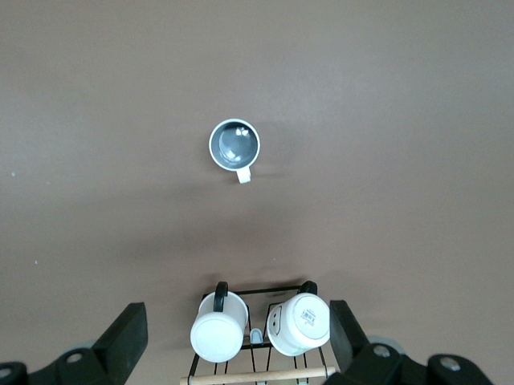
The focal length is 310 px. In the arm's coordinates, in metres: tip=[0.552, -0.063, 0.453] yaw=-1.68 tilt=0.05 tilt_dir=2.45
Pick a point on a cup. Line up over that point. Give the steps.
Cup: at (234, 142)
Where the gripper would land: (257, 188)
Error right in the image ≈ -0.039 m
Error up in the image ≈ 0.089 m
Image right, in the arm's axes = (cos(yaw), sin(yaw)) = (cos(-1.68), sin(-1.68)) = (-0.109, -0.994)
Image up, in the arm's axes = (-sin(yaw), cos(yaw)) = (0.994, -0.109)
Move = error right × image right + error up × image up = -0.039 × (-0.109, -0.994) + 0.089 × (0.994, -0.109) = (0.093, 0.029) m
New position = tip + move = (0.552, -0.063) + (0.093, 0.029) = (0.645, -0.034) m
Length of the move = √(0.093² + 0.029²) = 0.097 m
Lined up to begin with (within 0.02 m)? 0.097 ≥ 0.02, so no
